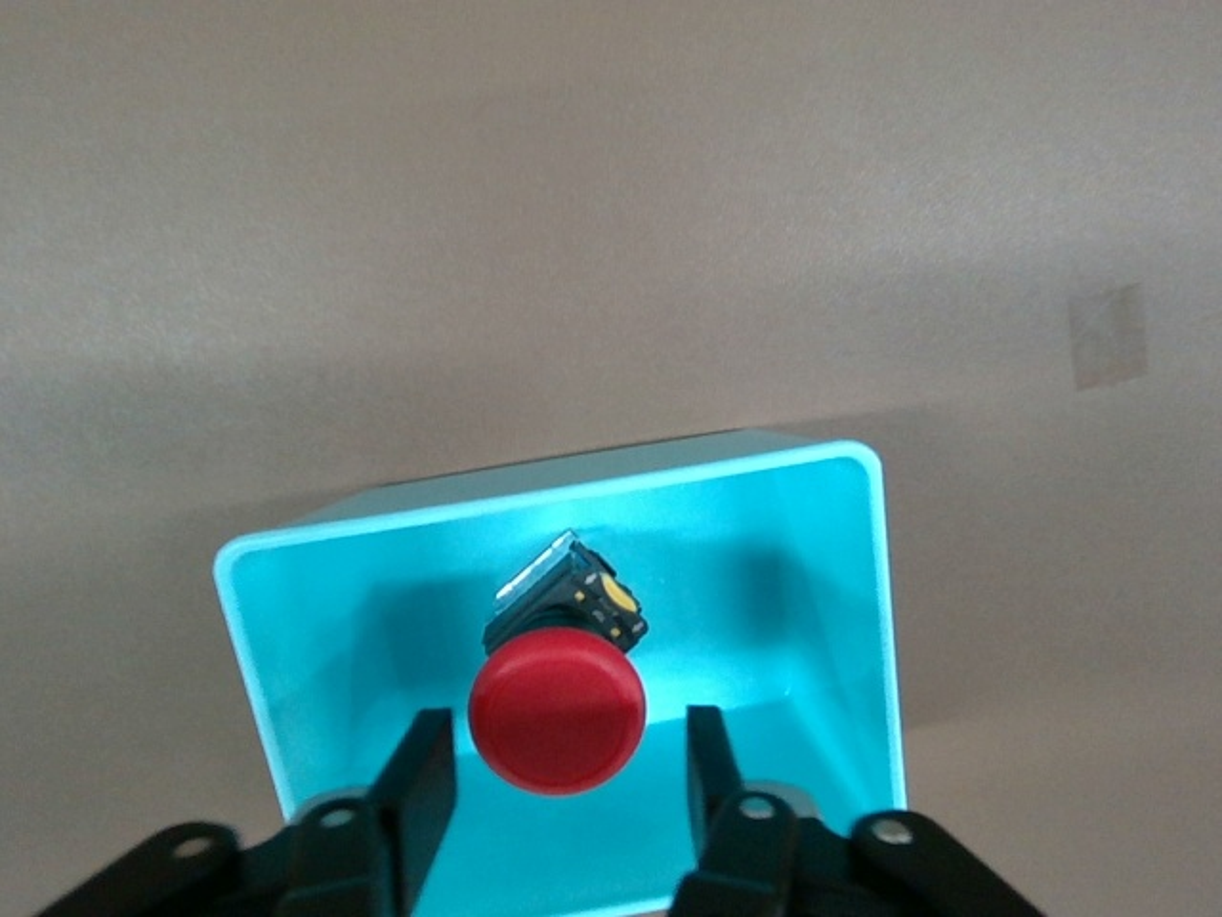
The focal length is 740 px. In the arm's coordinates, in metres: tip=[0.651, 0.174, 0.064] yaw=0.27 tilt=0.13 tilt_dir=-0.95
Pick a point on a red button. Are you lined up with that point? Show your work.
Red button: at (556, 719)
Spot straight below the gripper: (570, 746)
Error right in the picture ≈ -0.002 m
Error up in the picture ≈ 0.010 m
Picture right, in the arm's axes = (cos(yaw), sin(yaw)) = (cos(0.27), sin(0.27)) = (0.964, 0.267)
Picture up, in the arm's axes = (-sin(yaw), cos(yaw)) = (-0.267, 0.964)
Move = error right × picture right + error up × picture up = -0.002 × (0.964, 0.267) + 0.010 × (-0.267, 0.964) = (-0.005, 0.009) m
New position = tip + move = (0.651, 0.174) + (-0.005, 0.009) = (0.646, 0.183) m
Length of the move = √((-0.005)² + 0.009²) = 0.010 m
Lined up (within 0.02 m)? 0.010 < 0.02, so yes
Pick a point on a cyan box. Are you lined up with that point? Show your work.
Cyan box: at (839, 614)
Spot straight below the gripper: (570, 746)
Error right in the picture ≈ 0.070 m
Error up in the picture ≈ 0.016 m
Picture right, in the arm's axes = (cos(yaw), sin(yaw)) = (cos(0.27), sin(0.27)) = (0.964, 0.267)
Picture up, in the arm's axes = (-sin(yaw), cos(yaw)) = (-0.267, 0.964)
Move = error right × picture right + error up × picture up = 0.070 × (0.964, 0.267) + 0.016 × (-0.267, 0.964) = (0.063, 0.034) m
New position = tip + move = (0.651, 0.174) + (0.063, 0.034) = (0.714, 0.208) m
Length of the move = √(0.063² + 0.034²) = 0.072 m
Lined up (within 0.02 m)? 0.072 ≥ 0.02, so no
